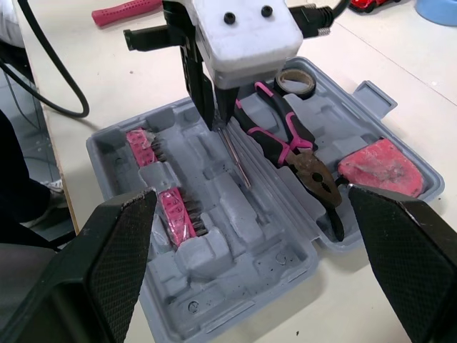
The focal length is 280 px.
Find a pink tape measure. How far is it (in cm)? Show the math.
Location: (375, 168)
Edges: (347, 156), (419, 171)
Apparent span = √((419 - 347)² + (171 - 156)²) = 74 px
Real span ≈ 5.7 cm
Distance = focal length · real span / apparent span = 280 · 5.7 / 74 = 21.6 cm
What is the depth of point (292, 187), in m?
0.23
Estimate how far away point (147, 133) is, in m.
0.27
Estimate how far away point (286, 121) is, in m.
0.27
